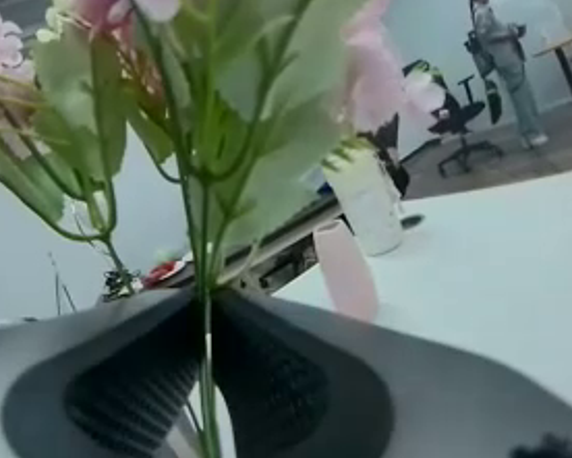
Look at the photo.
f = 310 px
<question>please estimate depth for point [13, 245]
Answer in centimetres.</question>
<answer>About 222.8 cm.</answer>
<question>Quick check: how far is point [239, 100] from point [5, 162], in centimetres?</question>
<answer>About 9.0 cm.</answer>
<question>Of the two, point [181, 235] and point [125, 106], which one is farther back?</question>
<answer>Point [181, 235].</answer>
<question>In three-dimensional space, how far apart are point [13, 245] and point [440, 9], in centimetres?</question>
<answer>About 573.5 cm.</answer>
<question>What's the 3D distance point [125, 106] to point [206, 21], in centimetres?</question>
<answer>About 4.0 cm.</answer>
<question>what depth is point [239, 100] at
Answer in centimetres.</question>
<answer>About 8.8 cm.</answer>
